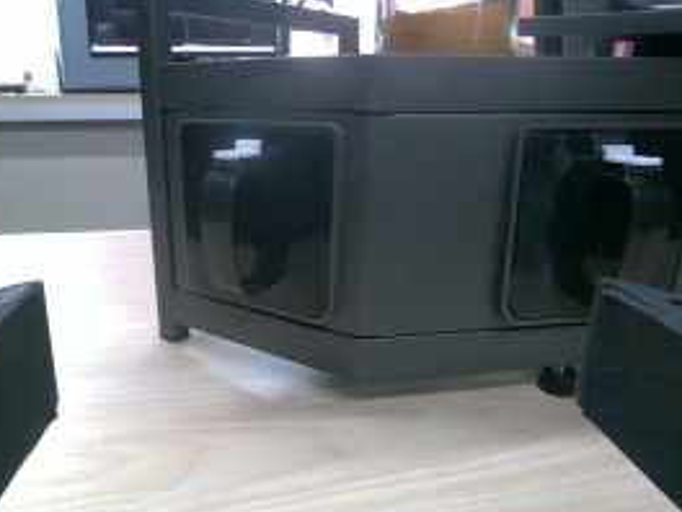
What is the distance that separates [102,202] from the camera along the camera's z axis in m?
1.483

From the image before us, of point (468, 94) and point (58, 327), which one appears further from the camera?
point (58, 327)

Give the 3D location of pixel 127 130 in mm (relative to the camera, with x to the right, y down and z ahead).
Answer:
(-577, -340, 1453)

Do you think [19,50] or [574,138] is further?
[19,50]

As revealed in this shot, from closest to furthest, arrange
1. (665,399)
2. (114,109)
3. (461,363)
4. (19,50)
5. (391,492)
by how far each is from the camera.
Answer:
1. (665,399)
2. (391,492)
3. (461,363)
4. (114,109)
5. (19,50)

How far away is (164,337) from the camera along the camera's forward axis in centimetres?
25.9

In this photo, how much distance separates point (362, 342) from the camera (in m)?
0.202

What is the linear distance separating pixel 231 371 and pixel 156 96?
0.383ft

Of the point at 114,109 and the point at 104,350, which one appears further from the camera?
the point at 114,109

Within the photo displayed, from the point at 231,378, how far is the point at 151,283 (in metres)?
0.144

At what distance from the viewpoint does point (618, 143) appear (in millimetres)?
213

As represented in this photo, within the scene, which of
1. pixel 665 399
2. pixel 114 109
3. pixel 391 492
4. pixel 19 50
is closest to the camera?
pixel 665 399

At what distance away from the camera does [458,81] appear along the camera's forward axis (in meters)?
0.189

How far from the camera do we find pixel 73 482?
156mm

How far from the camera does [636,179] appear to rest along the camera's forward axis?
0.196 metres

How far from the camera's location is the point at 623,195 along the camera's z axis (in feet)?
0.641

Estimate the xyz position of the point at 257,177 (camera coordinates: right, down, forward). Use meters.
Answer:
(-0.029, -0.027, 0.191)

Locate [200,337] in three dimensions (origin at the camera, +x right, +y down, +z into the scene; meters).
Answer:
(-0.069, 0.039, 0.264)

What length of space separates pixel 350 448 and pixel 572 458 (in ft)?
0.236

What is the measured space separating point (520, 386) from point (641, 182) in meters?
0.093

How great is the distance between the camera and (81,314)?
0.933 feet

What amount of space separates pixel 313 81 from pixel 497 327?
0.371 ft

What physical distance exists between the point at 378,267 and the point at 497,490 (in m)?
0.077
